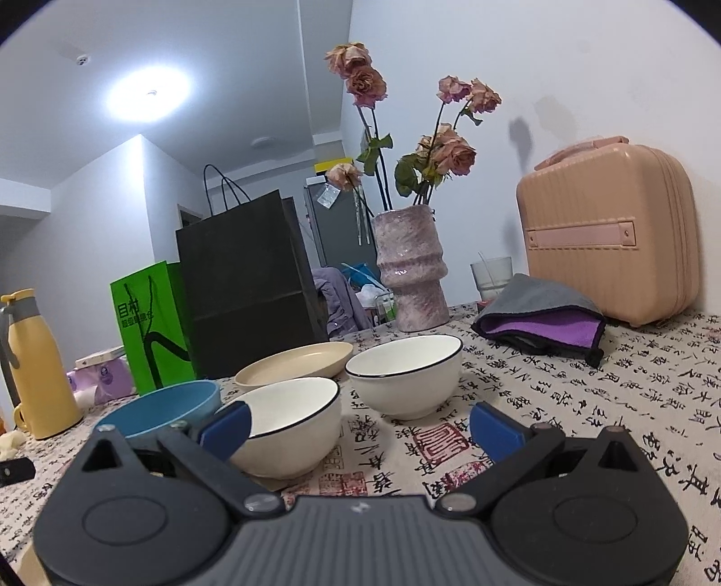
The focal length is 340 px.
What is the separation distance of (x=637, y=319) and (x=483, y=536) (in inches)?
17.69

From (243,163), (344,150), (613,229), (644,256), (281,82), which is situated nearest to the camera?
(644,256)

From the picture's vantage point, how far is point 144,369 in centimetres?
65.3

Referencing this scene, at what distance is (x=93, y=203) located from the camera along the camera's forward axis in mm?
2465

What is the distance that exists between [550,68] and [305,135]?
4054 millimetres

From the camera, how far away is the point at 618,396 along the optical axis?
229mm

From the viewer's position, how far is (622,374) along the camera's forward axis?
0.26 m

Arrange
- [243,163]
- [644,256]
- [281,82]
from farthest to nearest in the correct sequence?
[243,163] → [281,82] → [644,256]

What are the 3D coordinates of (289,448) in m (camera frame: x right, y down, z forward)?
(-0.053, 0.090, 0.228)

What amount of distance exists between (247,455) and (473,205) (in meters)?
1.11

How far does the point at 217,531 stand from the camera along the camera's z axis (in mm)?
44

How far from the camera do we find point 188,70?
5.982 ft

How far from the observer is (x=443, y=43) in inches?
32.77

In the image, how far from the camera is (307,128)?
3.64m

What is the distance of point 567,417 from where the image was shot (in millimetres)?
233

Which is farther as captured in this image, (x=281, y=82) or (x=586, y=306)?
(x=281, y=82)

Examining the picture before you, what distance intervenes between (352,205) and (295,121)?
136.4 cm

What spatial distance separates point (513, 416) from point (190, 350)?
25.66 inches

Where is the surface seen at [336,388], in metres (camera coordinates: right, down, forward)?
(-0.021, 0.054, 0.279)

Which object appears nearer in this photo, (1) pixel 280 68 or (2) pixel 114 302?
(2) pixel 114 302

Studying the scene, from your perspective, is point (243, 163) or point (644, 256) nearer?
point (644, 256)

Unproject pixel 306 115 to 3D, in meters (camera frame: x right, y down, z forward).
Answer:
(-0.645, -2.423, 3.314)

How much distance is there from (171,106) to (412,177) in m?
2.99
